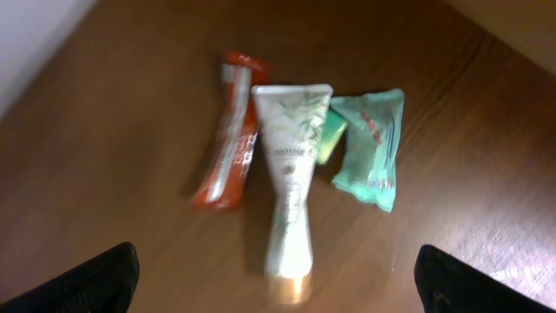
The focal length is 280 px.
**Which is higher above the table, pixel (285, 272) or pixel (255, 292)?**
pixel (285, 272)

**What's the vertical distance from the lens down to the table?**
32.3 cm

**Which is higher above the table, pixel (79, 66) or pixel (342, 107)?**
pixel (342, 107)

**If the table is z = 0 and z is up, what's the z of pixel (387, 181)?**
4.0 cm

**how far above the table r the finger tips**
22.6 cm

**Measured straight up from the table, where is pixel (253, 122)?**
3.2 cm

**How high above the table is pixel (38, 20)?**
3.3 cm

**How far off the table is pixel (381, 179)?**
4.3 cm

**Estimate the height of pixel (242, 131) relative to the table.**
3.3 cm

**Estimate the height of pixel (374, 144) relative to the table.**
4.0 cm

